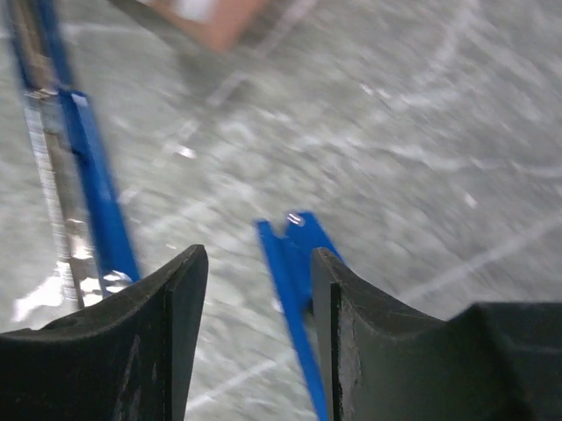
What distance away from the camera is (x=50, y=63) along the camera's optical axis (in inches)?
8.98

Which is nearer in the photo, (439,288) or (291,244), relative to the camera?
(291,244)

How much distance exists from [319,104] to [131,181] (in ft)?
0.424

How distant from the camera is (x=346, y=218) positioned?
0.764 feet

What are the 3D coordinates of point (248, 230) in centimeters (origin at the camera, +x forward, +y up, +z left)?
(23.5, -1.2, 2.0)

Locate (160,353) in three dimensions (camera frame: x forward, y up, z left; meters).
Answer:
(0.090, -0.034, 0.029)

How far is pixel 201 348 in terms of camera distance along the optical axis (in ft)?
0.747

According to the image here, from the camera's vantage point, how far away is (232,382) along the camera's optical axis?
225mm

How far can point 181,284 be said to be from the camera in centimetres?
10.9

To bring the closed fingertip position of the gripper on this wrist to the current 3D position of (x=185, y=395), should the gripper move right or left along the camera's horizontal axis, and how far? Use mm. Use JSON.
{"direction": "left", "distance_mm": 20}

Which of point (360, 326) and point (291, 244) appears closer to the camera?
point (360, 326)

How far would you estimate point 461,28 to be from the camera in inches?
9.60

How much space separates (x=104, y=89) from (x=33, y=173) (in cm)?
7.2

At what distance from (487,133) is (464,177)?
0.032 m

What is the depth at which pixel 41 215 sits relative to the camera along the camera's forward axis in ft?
0.791

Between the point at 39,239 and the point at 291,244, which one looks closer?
the point at 291,244

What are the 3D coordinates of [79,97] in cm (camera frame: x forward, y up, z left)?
(24.2, 7.3, 13.0)

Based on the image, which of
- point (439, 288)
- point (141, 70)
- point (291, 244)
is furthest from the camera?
point (141, 70)

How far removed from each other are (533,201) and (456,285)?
0.069m

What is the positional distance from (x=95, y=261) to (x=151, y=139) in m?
0.084

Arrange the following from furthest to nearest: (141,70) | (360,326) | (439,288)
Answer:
(141,70), (439,288), (360,326)

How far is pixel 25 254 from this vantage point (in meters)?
0.239

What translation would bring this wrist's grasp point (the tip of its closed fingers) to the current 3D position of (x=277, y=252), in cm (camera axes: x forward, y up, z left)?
(5.1, -0.4, -0.7)

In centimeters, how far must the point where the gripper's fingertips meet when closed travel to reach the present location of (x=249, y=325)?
9.5

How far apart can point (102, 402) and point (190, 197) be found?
0.604 ft

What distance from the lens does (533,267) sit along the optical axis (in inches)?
8.88

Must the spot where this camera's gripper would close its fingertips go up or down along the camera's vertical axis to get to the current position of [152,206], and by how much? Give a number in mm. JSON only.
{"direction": "up", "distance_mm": 20}
